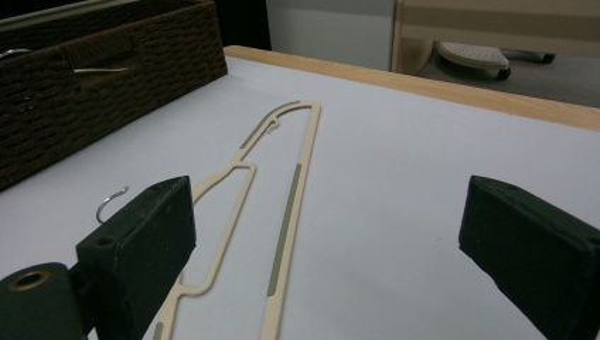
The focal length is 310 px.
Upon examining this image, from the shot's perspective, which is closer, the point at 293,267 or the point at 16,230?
the point at 293,267

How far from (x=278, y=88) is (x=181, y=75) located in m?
0.152

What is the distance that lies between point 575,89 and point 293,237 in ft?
6.167

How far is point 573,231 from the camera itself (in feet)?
0.210

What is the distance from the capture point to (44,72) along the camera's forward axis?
1.138 feet

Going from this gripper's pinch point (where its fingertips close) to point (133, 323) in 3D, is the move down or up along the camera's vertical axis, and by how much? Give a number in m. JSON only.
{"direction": "down", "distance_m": 0.026}

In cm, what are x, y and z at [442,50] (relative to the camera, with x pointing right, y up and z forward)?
(82.6, 69.0, 176.8)

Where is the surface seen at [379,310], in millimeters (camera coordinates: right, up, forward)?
(55, -96, 208)

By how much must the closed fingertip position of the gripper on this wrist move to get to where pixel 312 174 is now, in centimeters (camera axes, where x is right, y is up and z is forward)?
(0.4, 0.1, 20.8)

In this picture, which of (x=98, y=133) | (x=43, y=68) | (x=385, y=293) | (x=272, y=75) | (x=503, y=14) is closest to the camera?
(x=385, y=293)

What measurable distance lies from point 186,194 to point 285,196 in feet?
0.697

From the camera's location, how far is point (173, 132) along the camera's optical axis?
0.414 m

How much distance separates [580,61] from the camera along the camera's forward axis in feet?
5.544

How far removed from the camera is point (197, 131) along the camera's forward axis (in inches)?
16.13

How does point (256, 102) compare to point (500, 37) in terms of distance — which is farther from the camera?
point (500, 37)

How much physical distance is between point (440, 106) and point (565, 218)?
14.02 inches

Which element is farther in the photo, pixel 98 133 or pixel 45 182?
pixel 98 133

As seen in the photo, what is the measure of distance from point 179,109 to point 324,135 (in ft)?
0.773

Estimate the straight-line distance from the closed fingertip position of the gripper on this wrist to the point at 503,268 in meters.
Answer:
0.058

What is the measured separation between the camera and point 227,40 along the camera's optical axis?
147.6 centimetres

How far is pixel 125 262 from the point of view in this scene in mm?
62

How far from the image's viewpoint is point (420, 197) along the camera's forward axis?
280mm

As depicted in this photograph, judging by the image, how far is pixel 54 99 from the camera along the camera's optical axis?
14.25 inches

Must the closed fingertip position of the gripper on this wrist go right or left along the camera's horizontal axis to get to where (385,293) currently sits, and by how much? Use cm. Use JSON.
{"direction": "right", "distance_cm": 5.2}

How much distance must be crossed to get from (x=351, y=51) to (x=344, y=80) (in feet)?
3.967

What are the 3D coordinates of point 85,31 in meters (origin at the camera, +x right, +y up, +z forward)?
(-0.399, 0.257, 0.569)

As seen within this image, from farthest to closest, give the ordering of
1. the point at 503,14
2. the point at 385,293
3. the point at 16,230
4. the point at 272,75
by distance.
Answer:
the point at 503,14, the point at 272,75, the point at 16,230, the point at 385,293
